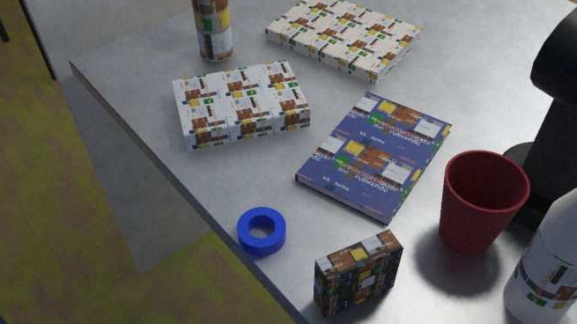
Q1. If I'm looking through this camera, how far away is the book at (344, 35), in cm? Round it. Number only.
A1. 85

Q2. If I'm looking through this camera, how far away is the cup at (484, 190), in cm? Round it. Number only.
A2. 60

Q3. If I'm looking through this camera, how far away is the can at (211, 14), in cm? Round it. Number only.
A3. 78

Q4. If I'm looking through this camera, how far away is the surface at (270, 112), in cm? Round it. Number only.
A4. 72

